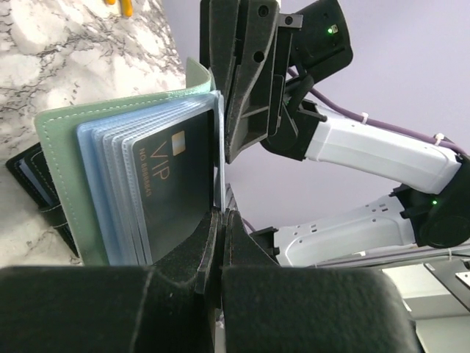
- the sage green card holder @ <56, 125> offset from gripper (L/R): 6.3 cm left
